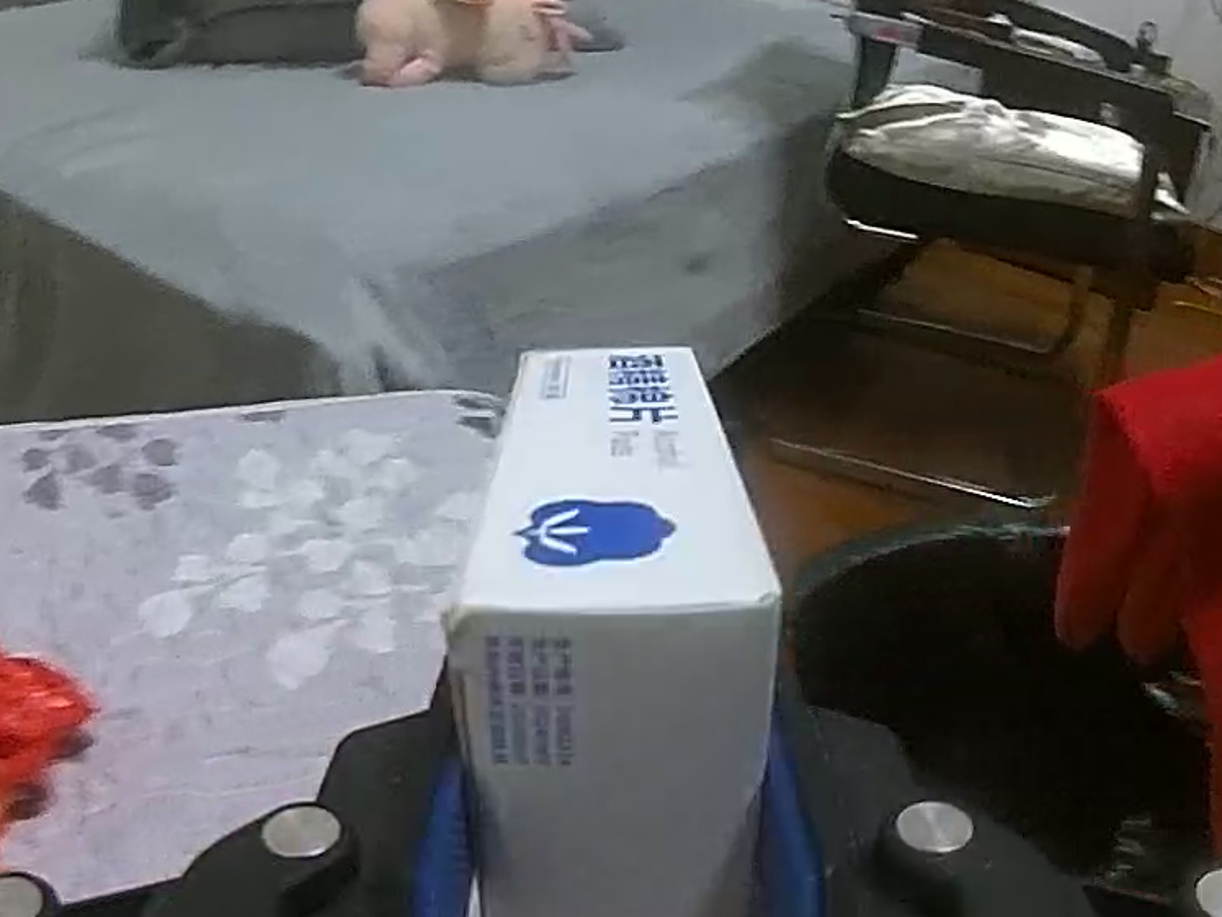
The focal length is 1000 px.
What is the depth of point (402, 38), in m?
1.26
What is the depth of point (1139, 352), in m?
1.83
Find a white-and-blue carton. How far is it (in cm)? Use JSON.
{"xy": [616, 585], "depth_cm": 9.0}
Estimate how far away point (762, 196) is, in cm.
129.2
